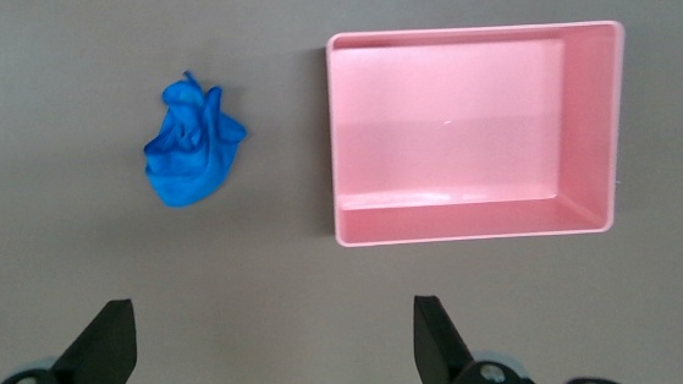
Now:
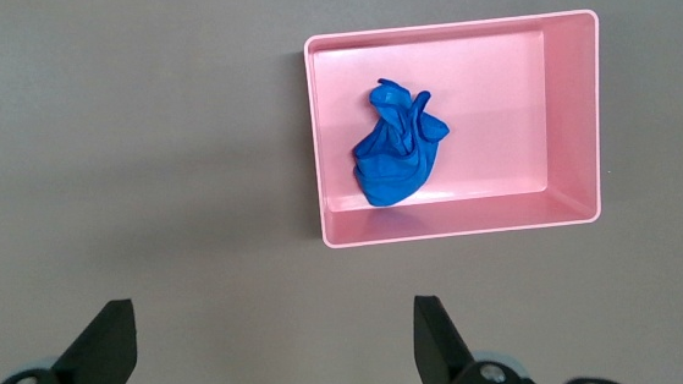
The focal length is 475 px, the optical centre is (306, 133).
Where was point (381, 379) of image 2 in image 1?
[383, 378]
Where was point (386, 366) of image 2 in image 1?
[388, 365]
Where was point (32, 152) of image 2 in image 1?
[42, 136]
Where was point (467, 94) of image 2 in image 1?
[484, 99]
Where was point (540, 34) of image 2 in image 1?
[561, 43]
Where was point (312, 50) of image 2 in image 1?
[333, 48]
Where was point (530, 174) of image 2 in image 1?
[542, 181]
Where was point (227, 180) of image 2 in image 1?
[240, 173]
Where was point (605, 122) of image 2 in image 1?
[618, 133]
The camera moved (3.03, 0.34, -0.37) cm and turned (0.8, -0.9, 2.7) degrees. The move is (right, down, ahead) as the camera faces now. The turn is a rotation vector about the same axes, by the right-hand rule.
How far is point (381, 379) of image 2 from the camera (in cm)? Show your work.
Same point in image 1: (383, 378)
Lens distortion: small
With the camera's turn undone = (383, 378) rotated by (-0.8, 0.9, -2.7) degrees = (403, 383)
Shift in x = 403 − 381 = 22 px
Pixels from centre = 403 − 306 = 97 px
Depth = (focal length × move right − pixels from centre × move ahead) / shift = (475 × 3.03 − 97 × (-0.37)) / 22 = (1439.25 − (-35.89)) / 22 = 1475.14 / 22 = 67.1 cm
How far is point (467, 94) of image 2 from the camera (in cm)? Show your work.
Same point in image 1: (484, 99)
Lens distortion: small
With the camera's turn undone = (484, 99) rotated by (-0.8, 0.9, -2.7) degrees = (491, 97)
Shift in x = 491 − 467 = 24 px
Pixels from centre = 491 − 306 = 185 px
Depth = (focal length × move right − pixels from centre × move ahead) / shift = (475 × 3.03 − 185 × (-0.37)) / 24 = (1439.25 − (-68.45)) / 24 = 1507.7 / 24 = 62.8 cm
